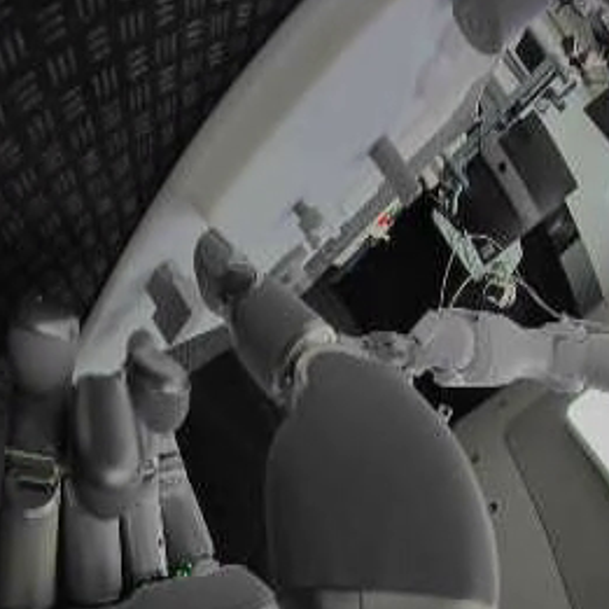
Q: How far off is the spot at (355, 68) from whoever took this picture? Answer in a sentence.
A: The distance from the camera to the spot at (355, 68) is 10.4 centimeters.
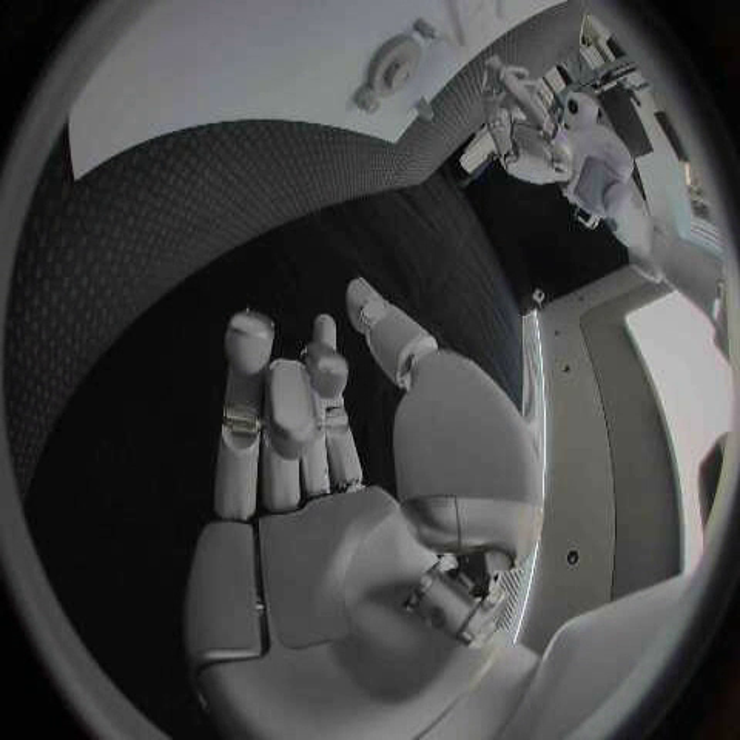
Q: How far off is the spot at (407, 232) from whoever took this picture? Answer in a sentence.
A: The distance from the camera to the spot at (407, 232) is 125.7 centimeters.
